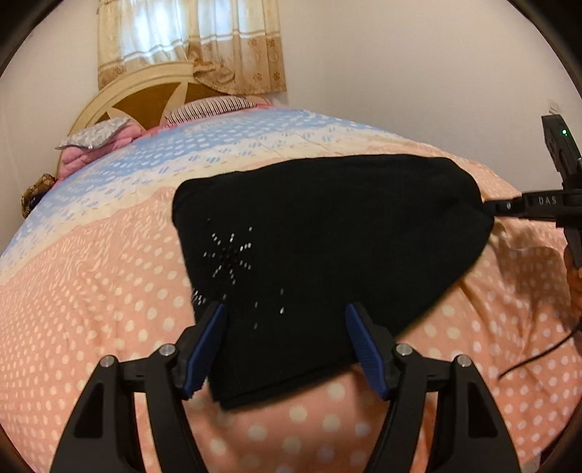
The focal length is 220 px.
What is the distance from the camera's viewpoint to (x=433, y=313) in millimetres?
129

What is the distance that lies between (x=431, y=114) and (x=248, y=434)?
5.114 feet

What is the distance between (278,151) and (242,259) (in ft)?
1.218

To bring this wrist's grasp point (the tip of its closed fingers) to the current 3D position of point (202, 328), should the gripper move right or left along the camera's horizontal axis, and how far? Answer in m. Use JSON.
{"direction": "left", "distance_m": 0.035}

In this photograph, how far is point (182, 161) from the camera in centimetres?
47.0

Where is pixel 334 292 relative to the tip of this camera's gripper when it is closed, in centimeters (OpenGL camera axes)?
(3.0, 1.0, 0.7)

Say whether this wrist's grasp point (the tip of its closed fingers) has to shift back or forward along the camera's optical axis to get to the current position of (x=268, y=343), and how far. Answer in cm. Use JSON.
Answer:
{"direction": "back", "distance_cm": 2.1}

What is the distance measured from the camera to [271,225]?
5.88 inches

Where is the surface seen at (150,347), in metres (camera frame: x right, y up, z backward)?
(-0.095, -0.071, -0.126)

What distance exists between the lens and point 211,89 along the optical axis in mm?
1322

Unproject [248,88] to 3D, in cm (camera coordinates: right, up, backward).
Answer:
(-28.0, 128.6, -143.1)

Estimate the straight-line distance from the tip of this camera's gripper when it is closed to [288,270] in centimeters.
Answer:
2.2

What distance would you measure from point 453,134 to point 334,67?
1155 millimetres

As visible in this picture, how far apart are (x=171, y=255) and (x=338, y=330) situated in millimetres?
166

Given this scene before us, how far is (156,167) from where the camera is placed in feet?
1.528

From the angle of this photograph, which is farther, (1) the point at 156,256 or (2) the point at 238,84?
(2) the point at 238,84

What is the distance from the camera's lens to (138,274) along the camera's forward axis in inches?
7.22

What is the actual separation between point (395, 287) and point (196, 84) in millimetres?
1837

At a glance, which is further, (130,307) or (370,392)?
(130,307)

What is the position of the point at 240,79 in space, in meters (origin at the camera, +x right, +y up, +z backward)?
(-0.336, 1.331, -1.362)

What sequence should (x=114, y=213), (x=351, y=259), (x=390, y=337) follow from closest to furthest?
(x=390, y=337)
(x=351, y=259)
(x=114, y=213)

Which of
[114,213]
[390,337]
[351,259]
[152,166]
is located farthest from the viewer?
[152,166]

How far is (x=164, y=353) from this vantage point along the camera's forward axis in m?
0.069

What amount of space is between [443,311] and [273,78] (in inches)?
79.08

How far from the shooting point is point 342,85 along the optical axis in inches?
56.90

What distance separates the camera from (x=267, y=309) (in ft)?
0.392

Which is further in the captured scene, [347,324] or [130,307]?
[130,307]
